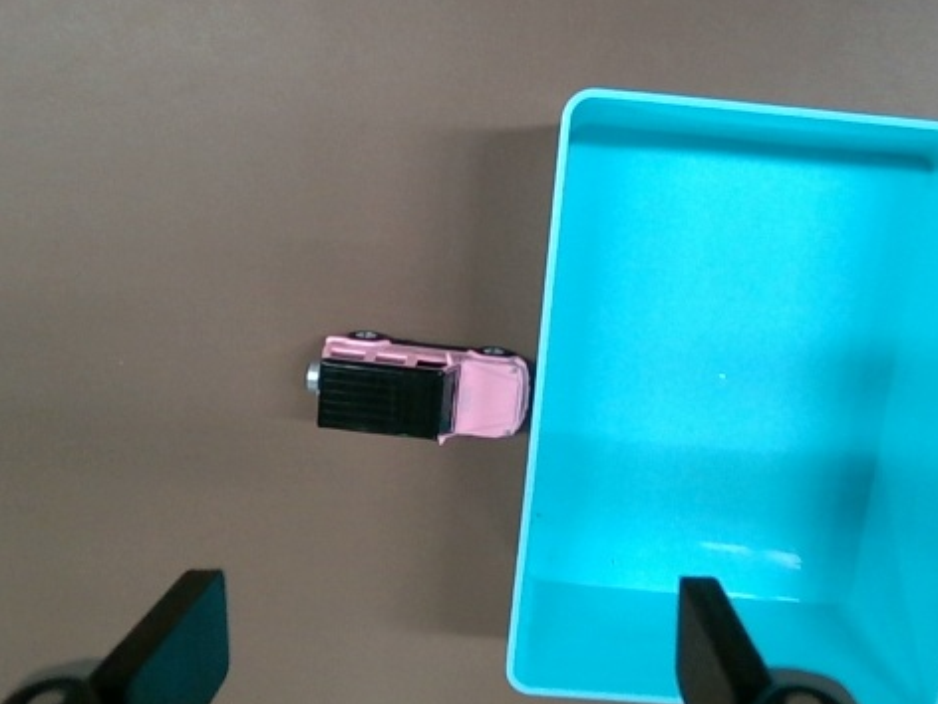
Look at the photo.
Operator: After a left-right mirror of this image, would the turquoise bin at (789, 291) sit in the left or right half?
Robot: Left.
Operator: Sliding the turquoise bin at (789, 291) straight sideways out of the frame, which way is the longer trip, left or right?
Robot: Left.
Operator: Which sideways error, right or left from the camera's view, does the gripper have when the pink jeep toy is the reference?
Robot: Right.
